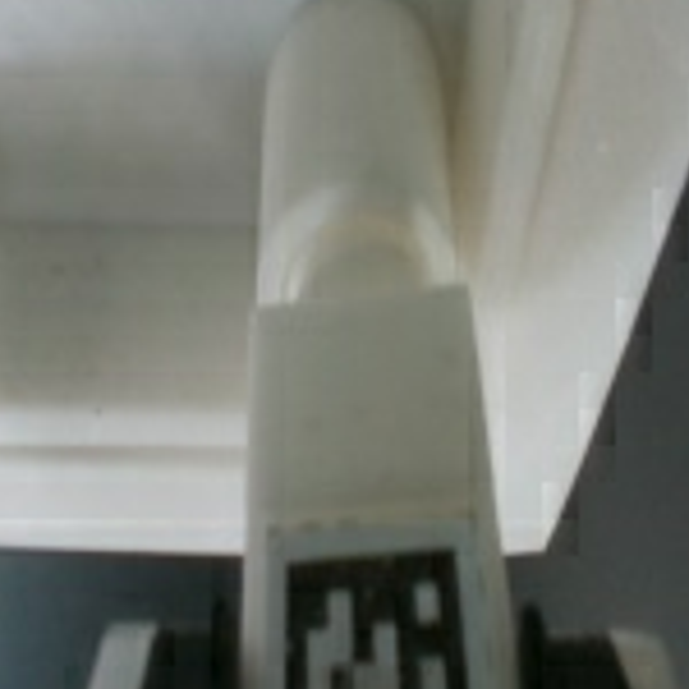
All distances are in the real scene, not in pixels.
Distance of pixel (39, 103) relative to pixel (172, 259)? Tell me briefly.
Answer:
Close to 30 mm.
Which is further into the scene, pixel (172, 259) or pixel (645, 594)? Answer in a sentence.
Answer:
Pixel (645, 594) is further.
What's the extra depth of pixel (29, 213) beyond pixel (337, 489)? Answer in a sentence.
Answer:
That's about 68 mm.
closer one? pixel (236, 489) / pixel (443, 218)
Answer in a sentence.
Answer:
Pixel (443, 218) is nearer the lens.
